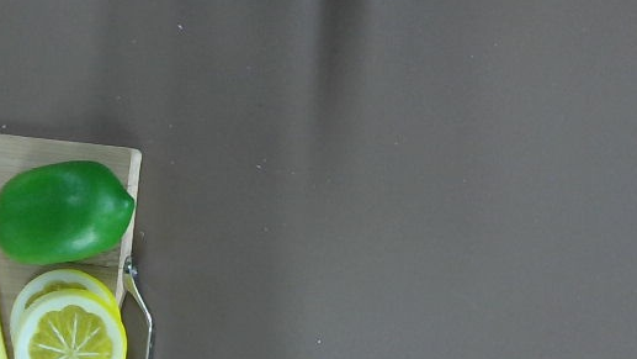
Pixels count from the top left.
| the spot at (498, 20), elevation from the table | 0.000 m. |
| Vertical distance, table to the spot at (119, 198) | 0.048 m. |
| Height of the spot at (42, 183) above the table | 0.058 m. |
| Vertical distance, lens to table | 0.321 m. |
